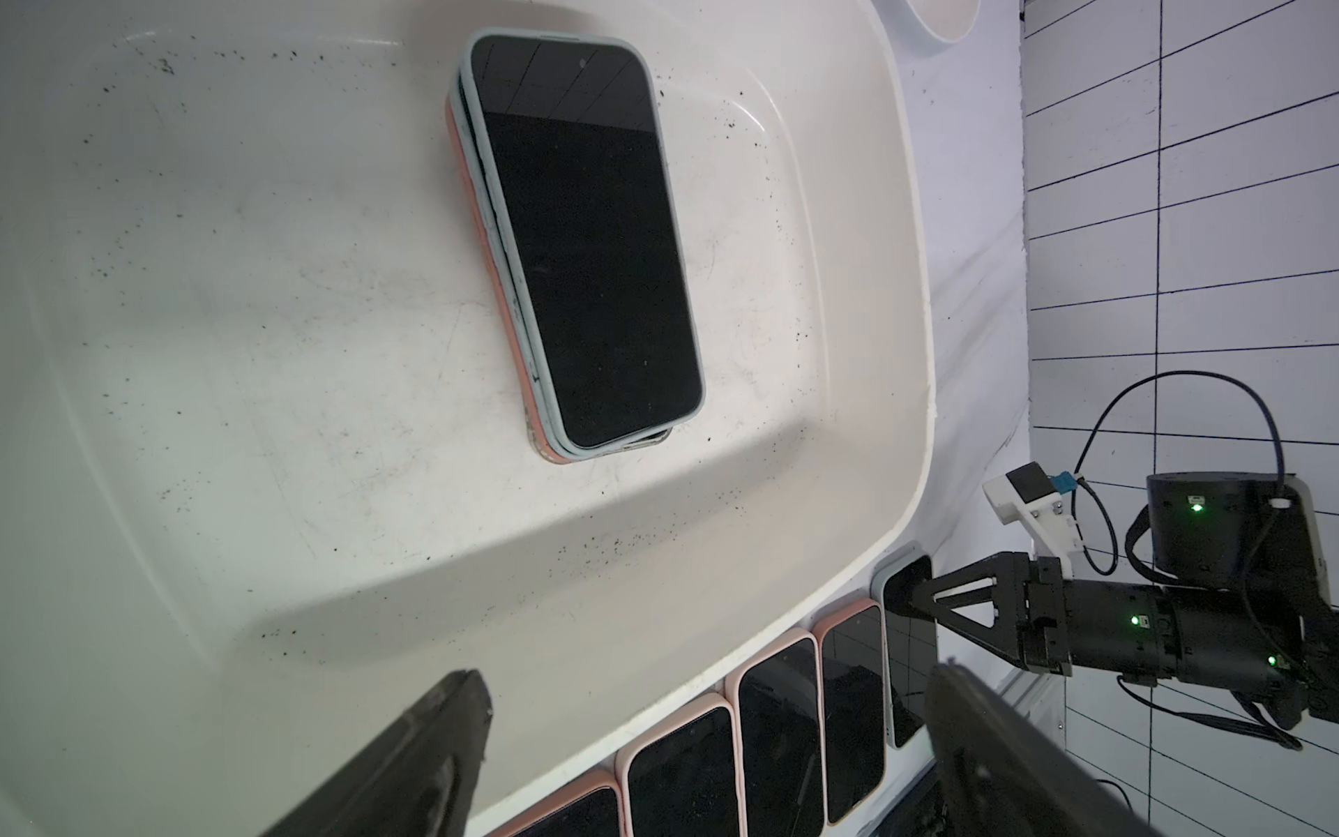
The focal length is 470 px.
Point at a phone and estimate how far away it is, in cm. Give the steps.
Pixel: (586, 239)
Edges: (487, 257), (674, 214)
Apparent size = √((674 - 487)² + (257 - 214)²) = 192 px
Physical size ≈ 8.1 cm
Depth = focal length · physical size / apparent size = 470 · 8.1 / 192 = 19.8 cm
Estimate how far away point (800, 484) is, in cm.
30.8
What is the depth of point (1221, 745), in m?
0.515
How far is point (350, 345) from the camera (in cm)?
18.2
